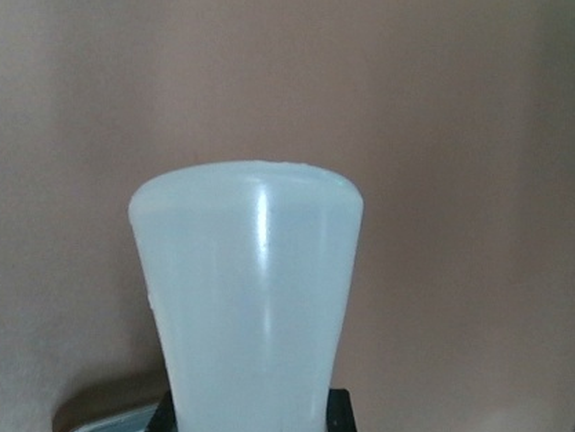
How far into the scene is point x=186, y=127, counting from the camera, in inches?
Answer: 13.4 inches
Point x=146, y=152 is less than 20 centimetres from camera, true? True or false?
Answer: false
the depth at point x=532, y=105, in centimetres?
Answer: 51.1 centimetres
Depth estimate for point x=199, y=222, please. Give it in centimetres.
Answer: 13.1 centimetres
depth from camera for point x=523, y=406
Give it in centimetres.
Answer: 64.7 centimetres
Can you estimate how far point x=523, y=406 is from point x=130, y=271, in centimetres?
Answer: 53.2 centimetres
